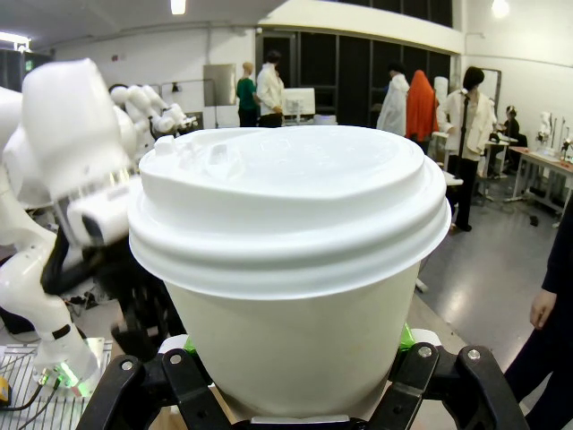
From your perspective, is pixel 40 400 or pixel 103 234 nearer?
pixel 103 234

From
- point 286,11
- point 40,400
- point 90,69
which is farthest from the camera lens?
point 286,11

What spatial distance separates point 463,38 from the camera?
21.000 ft

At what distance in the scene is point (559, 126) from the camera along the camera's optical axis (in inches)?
156.48

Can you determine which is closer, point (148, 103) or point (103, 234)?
point (103, 234)

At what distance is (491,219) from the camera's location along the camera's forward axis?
11.620ft

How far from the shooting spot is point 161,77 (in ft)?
17.514

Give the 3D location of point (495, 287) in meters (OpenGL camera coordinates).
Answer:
(1.743, -0.547, -2.301)

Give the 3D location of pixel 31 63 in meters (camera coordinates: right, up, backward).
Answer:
(-4.497, 2.793, -3.944)

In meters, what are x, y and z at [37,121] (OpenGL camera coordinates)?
(-0.206, 0.083, -0.203)

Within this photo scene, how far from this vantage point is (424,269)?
8.614 ft

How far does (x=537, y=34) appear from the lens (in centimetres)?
421.8

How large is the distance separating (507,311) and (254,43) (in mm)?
5951

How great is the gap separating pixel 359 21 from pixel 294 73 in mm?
1799

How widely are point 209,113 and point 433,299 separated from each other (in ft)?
16.683

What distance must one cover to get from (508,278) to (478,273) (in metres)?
0.305

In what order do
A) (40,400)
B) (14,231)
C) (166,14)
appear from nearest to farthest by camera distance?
(14,231), (40,400), (166,14)

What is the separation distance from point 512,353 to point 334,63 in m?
6.219

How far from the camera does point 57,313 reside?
2.099 feet

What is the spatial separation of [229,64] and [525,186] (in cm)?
566.7

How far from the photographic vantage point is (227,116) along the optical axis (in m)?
5.838

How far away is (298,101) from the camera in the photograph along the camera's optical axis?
4.844m
